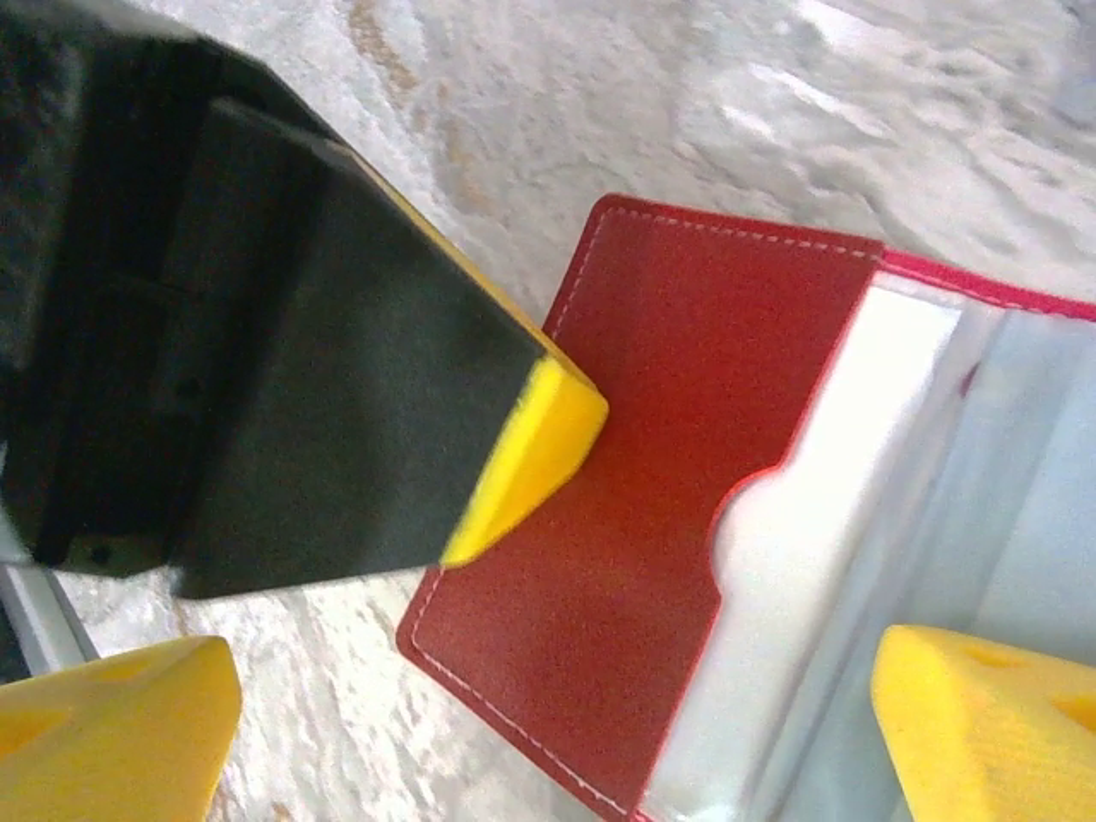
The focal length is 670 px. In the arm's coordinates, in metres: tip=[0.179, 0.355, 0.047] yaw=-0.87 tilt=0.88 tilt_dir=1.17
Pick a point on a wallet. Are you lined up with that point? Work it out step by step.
Wallet: at (843, 452)
Going straight down, the gripper lands at: (642, 655)
Gap right in the picture ≈ 0.038 m
Gap up in the picture ≈ 0.032 m
Picture right, in the arm's axes = (cos(yaw), sin(yaw)) = (cos(-0.87), sin(-0.87)) = (0.645, -0.764)
Picture up, in the arm's axes = (-sin(yaw), cos(yaw)) = (0.764, 0.645)
Move = gap right × picture right + gap up × picture up = 0.038 × (0.645, -0.764) + 0.032 × (0.764, 0.645) = (0.049, -0.008) m
Target = tip + move = (0.179, 0.355) + (0.049, -0.008) = (0.228, 0.347) m
Distance to move = √(0.049² + (-0.008)²) = 0.050 m
Lined up (within 0.02 m)? 0.050 ≥ 0.02, so no
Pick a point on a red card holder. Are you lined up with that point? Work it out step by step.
Red card holder: at (706, 321)
Going straight down, the gripper lands at: (642, 655)
Gap right in the picture ≈ 0.018 m
Gap up in the picture ≈ 0.060 m
Picture right, in the arm's axes = (cos(yaw), sin(yaw)) = (cos(-0.87), sin(-0.87)) = (0.645, -0.764)
Picture up, in the arm's axes = (-sin(yaw), cos(yaw)) = (0.764, 0.645)
Move = gap right × picture right + gap up × picture up = 0.018 × (0.645, -0.764) + 0.060 × (0.764, 0.645) = (0.057, 0.025) m
Target = tip + move = (0.179, 0.355) + (0.057, 0.025) = (0.236, 0.380) m
Distance to move = √(0.057² + 0.025²) = 0.062 m
Lined up (within 0.02 m)? 0.062 ≥ 0.02, so no
